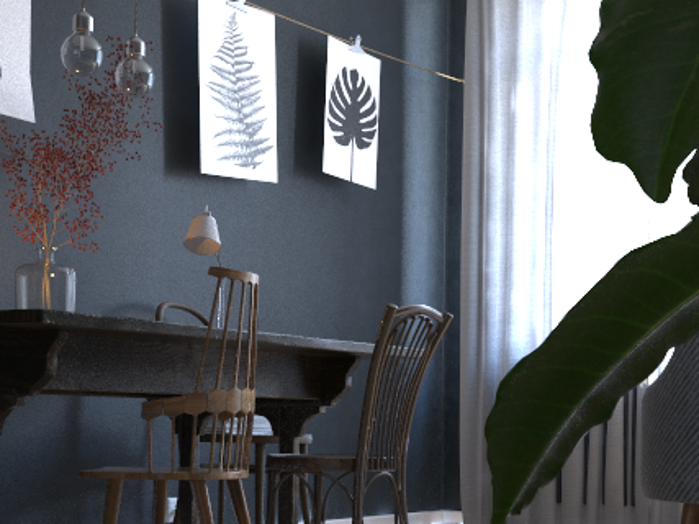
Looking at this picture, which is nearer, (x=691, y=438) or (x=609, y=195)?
(x=691, y=438)

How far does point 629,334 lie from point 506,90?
631 centimetres

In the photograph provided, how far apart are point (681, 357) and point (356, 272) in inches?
151

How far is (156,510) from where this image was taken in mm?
3646

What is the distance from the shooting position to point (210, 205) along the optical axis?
562 cm

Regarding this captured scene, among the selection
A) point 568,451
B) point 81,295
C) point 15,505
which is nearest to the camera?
point 568,451

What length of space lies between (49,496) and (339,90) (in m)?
2.22

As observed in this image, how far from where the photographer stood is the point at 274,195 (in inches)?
235

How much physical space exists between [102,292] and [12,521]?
33.9 inches

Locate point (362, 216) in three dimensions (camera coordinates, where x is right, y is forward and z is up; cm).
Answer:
(6, 651, 20)

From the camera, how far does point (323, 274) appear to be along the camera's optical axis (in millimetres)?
6229

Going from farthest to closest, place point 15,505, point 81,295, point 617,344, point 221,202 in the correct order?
point 221,202 → point 81,295 → point 15,505 → point 617,344

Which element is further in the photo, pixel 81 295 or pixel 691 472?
pixel 81 295

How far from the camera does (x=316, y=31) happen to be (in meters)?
6.28

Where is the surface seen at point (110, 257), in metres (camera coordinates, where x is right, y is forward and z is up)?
(-0.82, 5.15, 0.01)

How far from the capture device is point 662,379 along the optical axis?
2.70 m

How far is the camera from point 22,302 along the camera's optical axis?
4.48 metres

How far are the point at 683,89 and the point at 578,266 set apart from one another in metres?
6.22

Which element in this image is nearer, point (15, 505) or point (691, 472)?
point (691, 472)

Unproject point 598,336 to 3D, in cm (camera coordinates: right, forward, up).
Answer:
(10, 56, -3)

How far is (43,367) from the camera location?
3360mm

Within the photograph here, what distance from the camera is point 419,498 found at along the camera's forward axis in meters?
6.81

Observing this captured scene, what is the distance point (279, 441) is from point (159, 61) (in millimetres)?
1650
